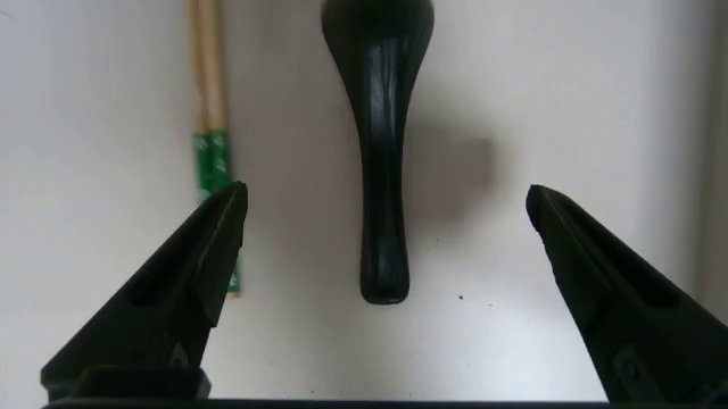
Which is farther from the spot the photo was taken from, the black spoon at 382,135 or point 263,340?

Point 263,340.

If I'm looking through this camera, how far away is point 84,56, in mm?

About 169 millimetres.

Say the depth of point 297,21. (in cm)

About 16.5 centimetres.

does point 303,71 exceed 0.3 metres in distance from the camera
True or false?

False.

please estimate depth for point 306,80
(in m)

About 0.170 metres.

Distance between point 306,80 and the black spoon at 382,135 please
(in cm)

About 4.7 centimetres.

